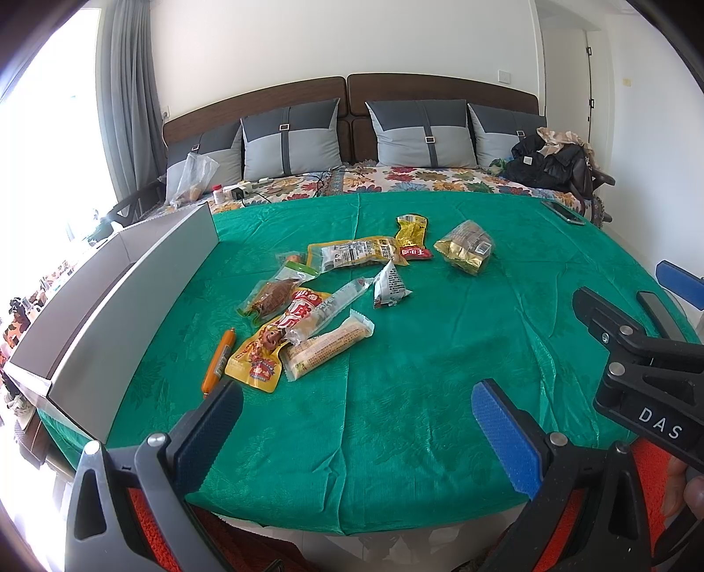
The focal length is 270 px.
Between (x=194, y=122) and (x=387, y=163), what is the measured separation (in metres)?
1.317

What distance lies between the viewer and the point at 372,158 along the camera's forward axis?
141.1 centimetres

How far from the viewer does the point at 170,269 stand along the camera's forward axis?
381 millimetres

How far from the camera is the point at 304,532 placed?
0.522 ft

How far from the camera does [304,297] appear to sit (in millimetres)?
334

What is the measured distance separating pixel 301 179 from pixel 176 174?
85.4 centimetres

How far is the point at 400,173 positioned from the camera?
119.9 cm

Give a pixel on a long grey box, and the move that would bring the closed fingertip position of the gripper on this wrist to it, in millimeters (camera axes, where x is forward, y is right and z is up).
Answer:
[132,291], offset (155, -313, 51)

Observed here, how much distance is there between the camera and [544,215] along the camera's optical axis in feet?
1.866

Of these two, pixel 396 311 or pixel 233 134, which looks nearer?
pixel 396 311

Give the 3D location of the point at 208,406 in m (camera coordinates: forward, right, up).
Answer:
(0.081, -0.052, -0.037)

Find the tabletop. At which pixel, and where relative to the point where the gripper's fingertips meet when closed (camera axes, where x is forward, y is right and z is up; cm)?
(396,418), offset (9.1, 3.7, -6.8)

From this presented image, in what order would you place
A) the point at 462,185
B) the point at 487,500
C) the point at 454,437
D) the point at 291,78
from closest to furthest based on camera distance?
the point at 487,500
the point at 454,437
the point at 462,185
the point at 291,78

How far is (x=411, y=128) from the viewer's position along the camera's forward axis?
121.2 cm

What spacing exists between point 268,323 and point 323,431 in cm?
15.8

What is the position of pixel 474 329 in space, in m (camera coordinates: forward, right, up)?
(0.295, 0.140, -0.032)

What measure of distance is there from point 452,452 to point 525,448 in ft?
0.502

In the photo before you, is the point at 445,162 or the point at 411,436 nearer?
the point at 411,436

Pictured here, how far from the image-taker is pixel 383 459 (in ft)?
0.632
